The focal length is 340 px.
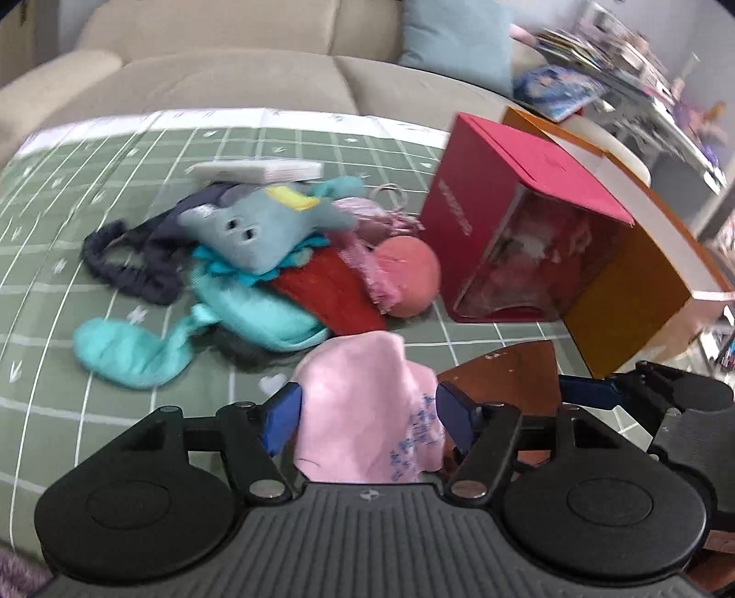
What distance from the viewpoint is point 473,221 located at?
0.695ft

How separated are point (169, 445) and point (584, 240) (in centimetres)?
25.8

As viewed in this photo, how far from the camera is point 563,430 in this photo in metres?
0.077

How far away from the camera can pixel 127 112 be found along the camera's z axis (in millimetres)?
394

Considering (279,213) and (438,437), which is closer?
(438,437)

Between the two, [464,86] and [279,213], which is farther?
[464,86]

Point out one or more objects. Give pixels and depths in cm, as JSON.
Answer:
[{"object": "coral ball", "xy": [409, 281], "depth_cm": 20.1}, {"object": "pink cloth", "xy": [368, 405], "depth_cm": 15.5}, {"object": "teal pouch", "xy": [257, 318], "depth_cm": 17.2}, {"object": "grey-blue plush toy", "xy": [257, 230], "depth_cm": 16.8}]

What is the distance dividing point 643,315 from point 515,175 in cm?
14.6

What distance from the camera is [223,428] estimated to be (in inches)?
3.27

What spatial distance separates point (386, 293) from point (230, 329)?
8.8 centimetres

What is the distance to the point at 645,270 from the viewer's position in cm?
18.9

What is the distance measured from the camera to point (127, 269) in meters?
0.192

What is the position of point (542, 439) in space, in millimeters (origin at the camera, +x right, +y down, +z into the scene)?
(50, 38, 85)

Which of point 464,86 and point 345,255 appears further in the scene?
point 464,86

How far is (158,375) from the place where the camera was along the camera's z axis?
155 millimetres

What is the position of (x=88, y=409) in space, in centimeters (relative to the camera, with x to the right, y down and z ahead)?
(-15.9, 5.8, 13.9)

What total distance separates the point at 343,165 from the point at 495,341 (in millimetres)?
250

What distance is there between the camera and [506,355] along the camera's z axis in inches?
7.02
